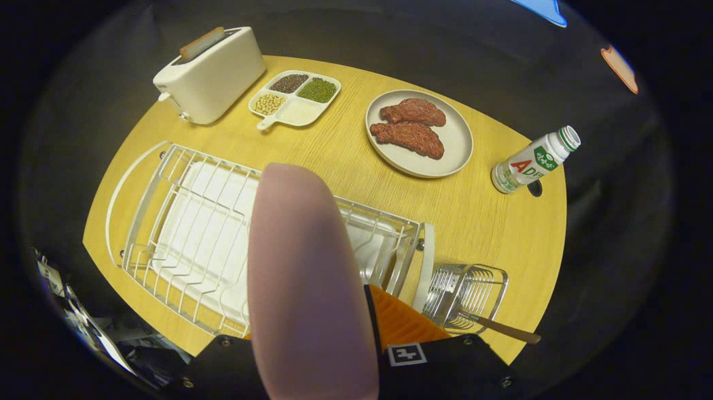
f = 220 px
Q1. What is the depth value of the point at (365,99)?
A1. About 40.8 cm.

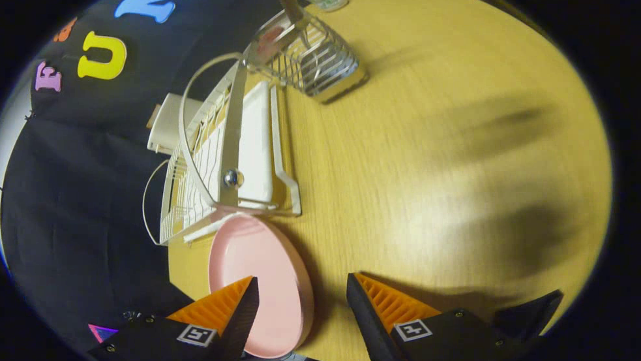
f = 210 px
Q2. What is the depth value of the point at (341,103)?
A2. About 21.1 cm.

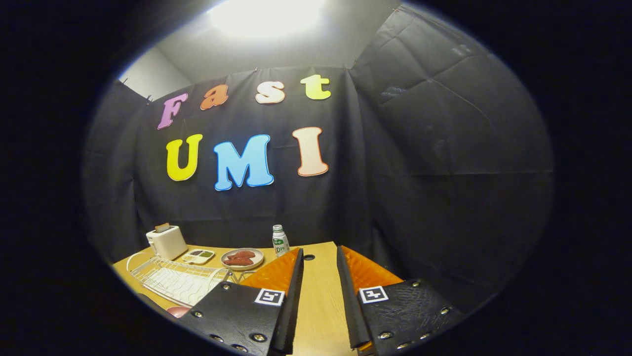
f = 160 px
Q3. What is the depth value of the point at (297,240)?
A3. About 83.0 cm.

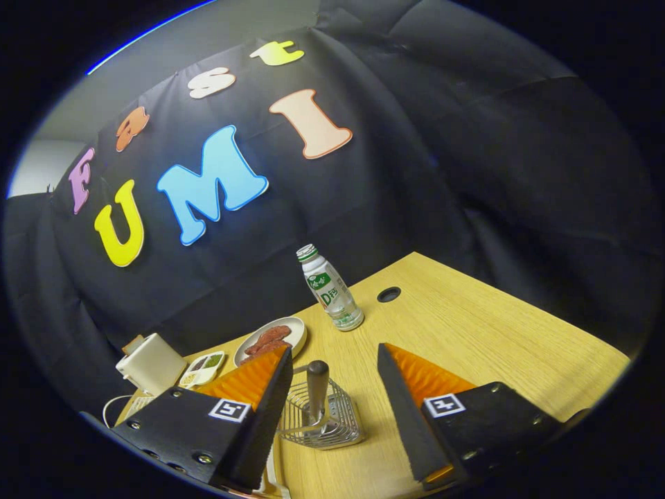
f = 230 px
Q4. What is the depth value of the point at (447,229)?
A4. About 66.7 cm.

